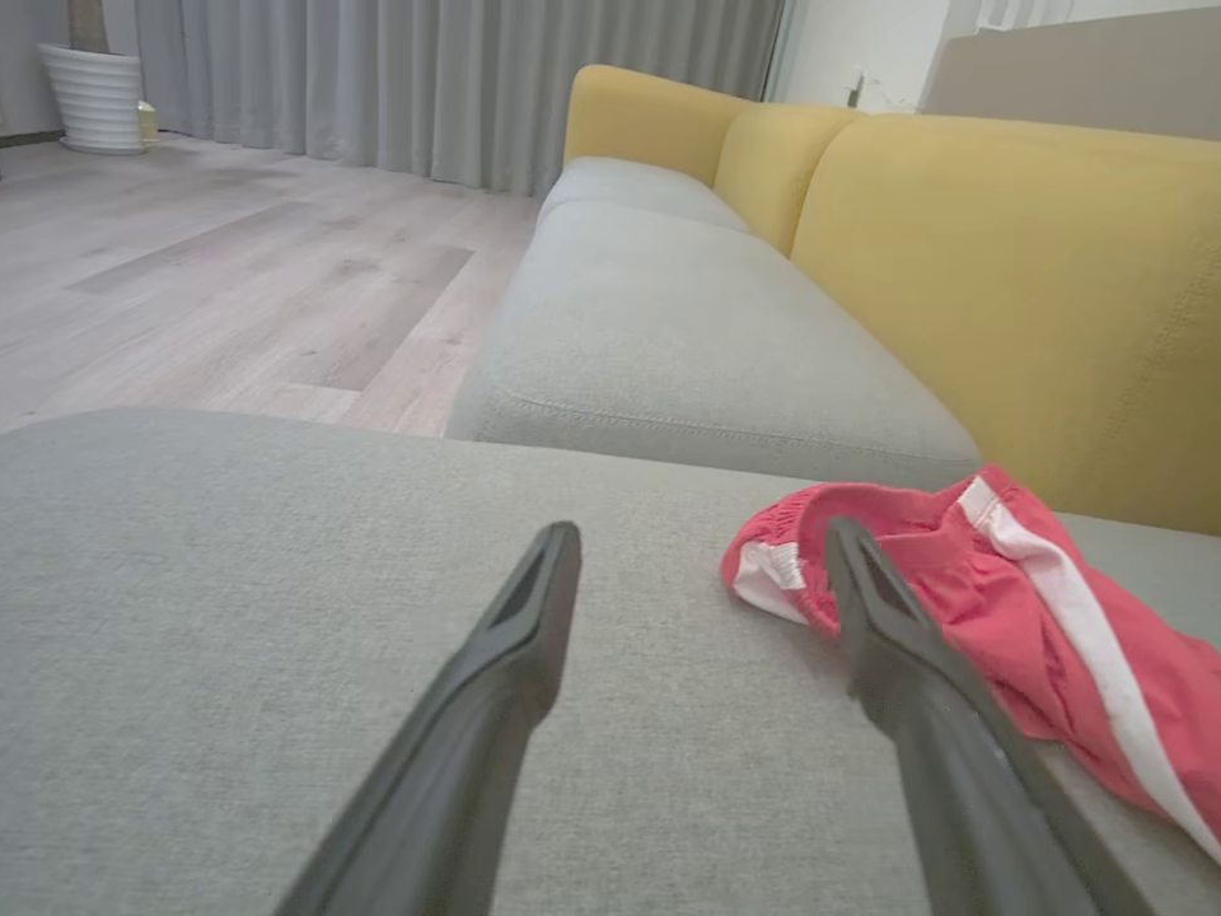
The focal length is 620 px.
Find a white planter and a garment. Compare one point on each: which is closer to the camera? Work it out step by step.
White planter: pixel (96, 78), depth ≈ 221.1 cm
Garment: pixel (1113, 685), depth ≈ 23.3 cm
Comparison: 23.3 < 221.1
Closer: garment
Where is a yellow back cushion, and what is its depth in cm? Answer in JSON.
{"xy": [1136, 290], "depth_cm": 56.7}
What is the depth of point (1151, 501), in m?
0.624
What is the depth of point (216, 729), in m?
0.195
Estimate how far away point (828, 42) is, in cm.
234.7
